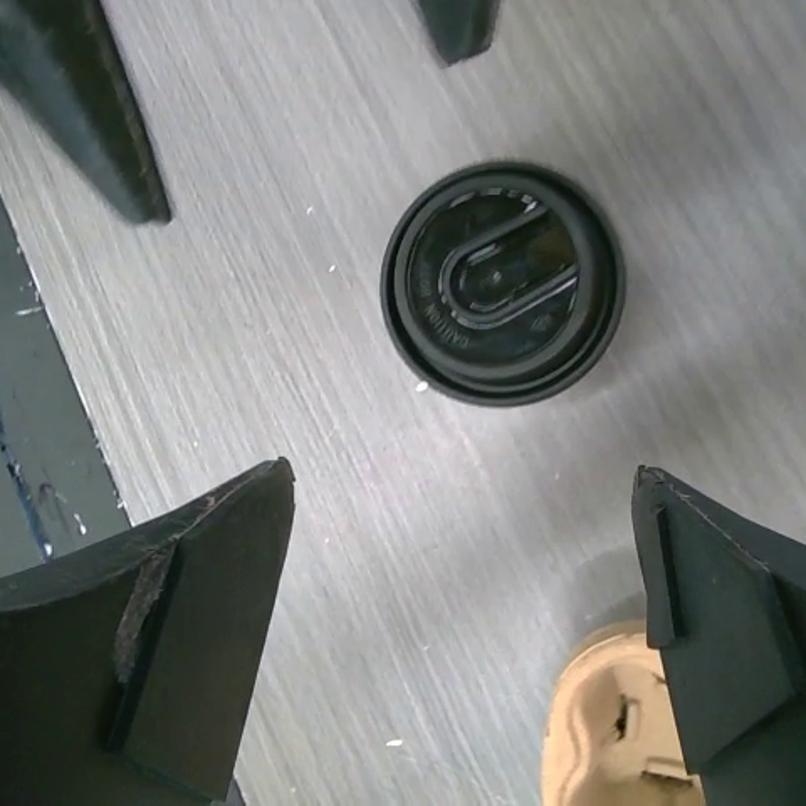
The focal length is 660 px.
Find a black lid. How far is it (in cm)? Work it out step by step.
Pixel: (504, 277)
Edges: (383, 283), (623, 283)
Span in the image = 623 − 383 = 240 px
Real span ≈ 8.6 cm
Distance = focal length × real span / span in the image = 660 × 8.6 / 240 = 23.6 cm
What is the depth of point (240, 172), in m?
0.36
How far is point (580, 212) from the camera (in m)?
0.22
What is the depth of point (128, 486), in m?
0.38
